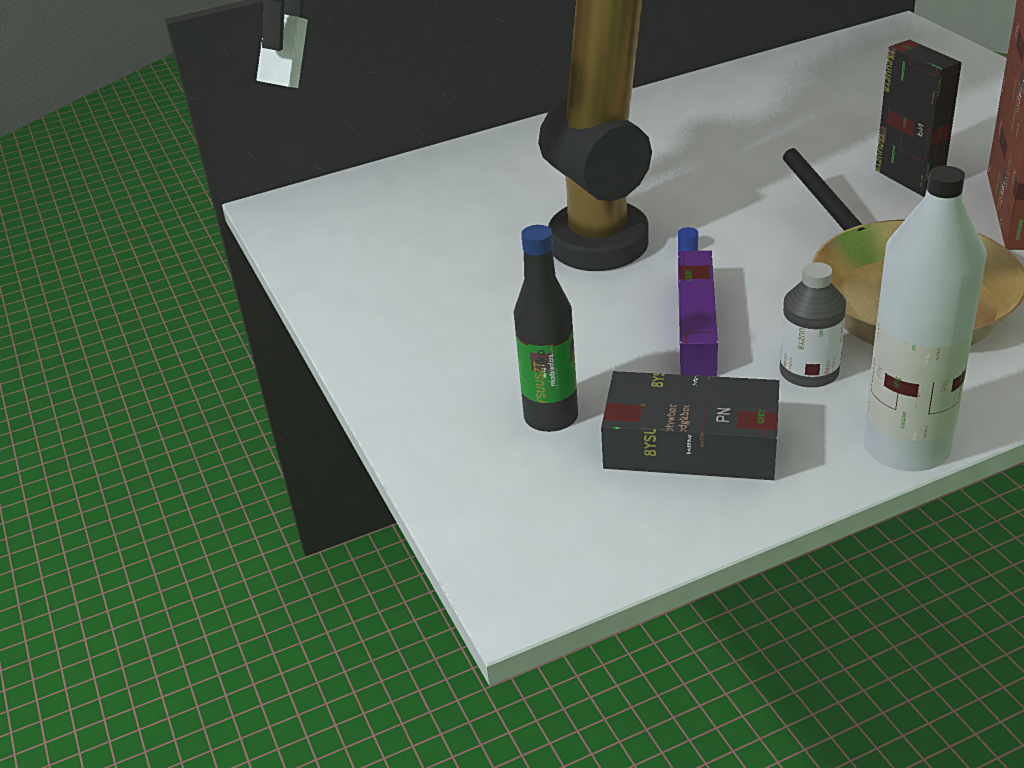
(1) how wide is the bottle seen at 924,329, more than 0.03 m?
Solution: Yep.
(2) Which one is more in the foreground, the bottle seen at 924,329 or the cylinder?
Solution: The bottle.
